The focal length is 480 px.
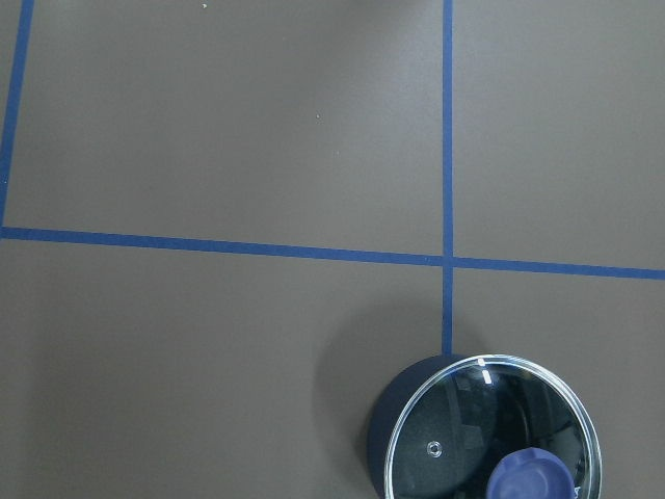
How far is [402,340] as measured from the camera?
452 mm

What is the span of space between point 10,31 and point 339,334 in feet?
1.314

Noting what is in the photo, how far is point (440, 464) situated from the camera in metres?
0.431

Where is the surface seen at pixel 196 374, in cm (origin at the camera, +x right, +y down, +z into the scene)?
(-11.8, 10.7, 42.0)

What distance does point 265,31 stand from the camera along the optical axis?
0.464 meters

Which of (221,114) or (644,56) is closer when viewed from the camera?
(221,114)

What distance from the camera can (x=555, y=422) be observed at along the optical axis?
1.332 ft

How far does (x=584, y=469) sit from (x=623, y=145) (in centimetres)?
33.3

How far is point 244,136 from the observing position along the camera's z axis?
1.476ft

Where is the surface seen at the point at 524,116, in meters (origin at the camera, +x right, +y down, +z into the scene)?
(0.198, -0.139, 0.497)

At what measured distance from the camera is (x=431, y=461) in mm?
430

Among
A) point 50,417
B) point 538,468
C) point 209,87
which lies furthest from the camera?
point 209,87

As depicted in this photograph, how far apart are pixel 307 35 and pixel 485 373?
0.362m

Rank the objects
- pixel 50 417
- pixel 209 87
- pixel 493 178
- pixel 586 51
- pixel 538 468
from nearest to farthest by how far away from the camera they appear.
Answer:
1. pixel 538 468
2. pixel 50 417
3. pixel 209 87
4. pixel 493 178
5. pixel 586 51

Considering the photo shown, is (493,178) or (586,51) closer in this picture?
(493,178)

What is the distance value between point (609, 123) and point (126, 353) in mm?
531

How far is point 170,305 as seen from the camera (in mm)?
423

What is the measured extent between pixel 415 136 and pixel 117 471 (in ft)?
1.319

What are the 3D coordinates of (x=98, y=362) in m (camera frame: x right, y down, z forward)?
(-0.199, 0.094, 0.409)

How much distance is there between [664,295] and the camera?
0.500 meters

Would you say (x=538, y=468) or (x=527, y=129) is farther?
(x=527, y=129)

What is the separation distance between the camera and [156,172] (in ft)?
1.424

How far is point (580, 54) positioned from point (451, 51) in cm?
14.6
